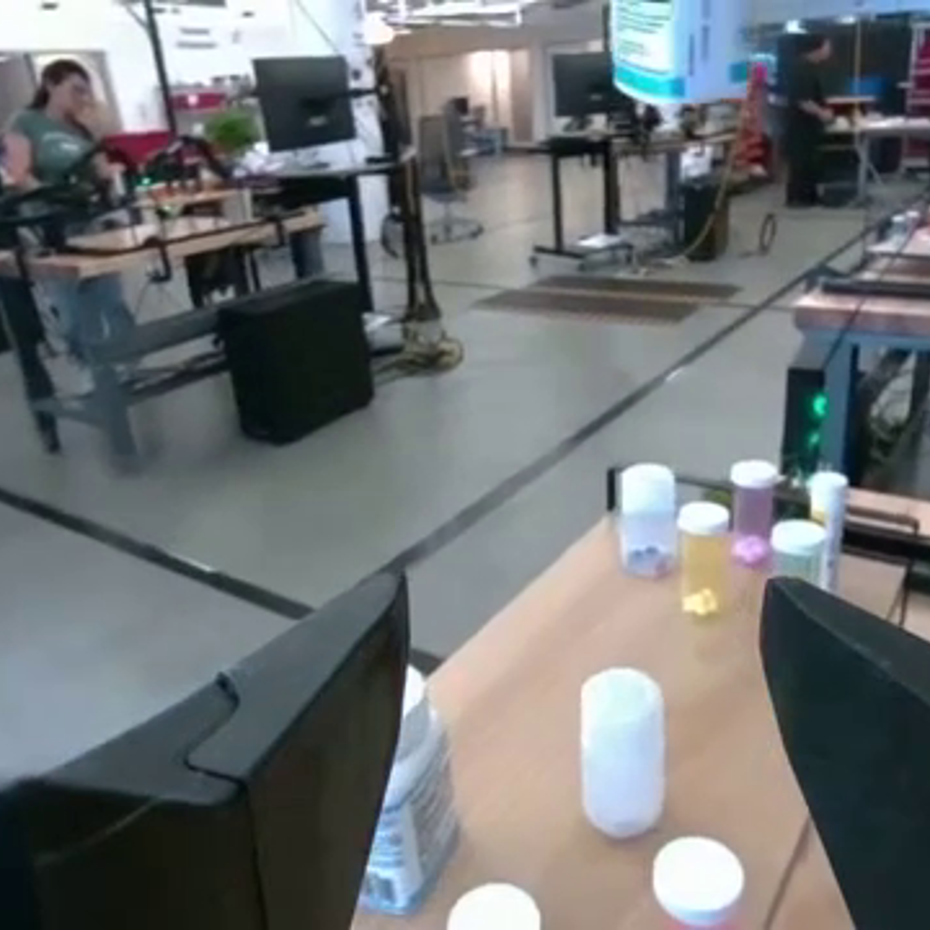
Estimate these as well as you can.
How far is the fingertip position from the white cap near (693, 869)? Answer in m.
From the end effector fingertips to the white cap near (693, 869) it is 0.175 m.
